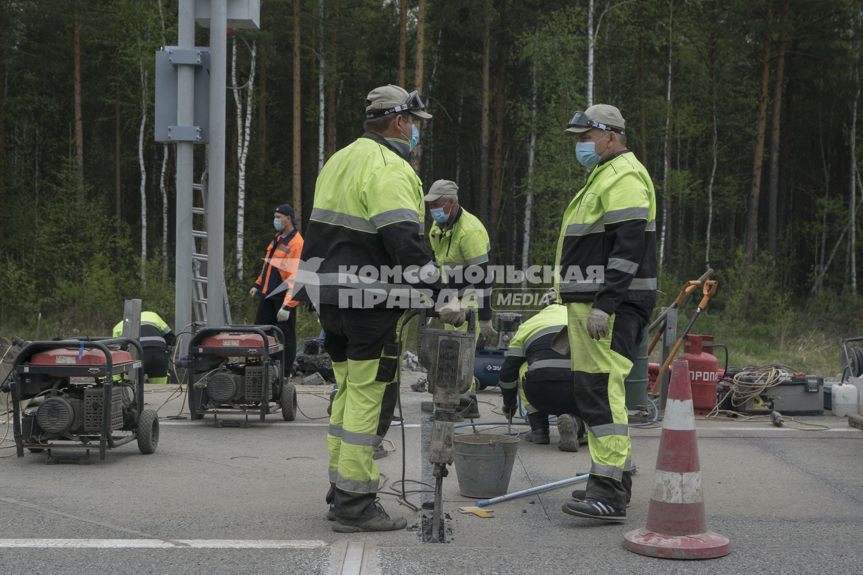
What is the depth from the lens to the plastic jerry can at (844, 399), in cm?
832.0
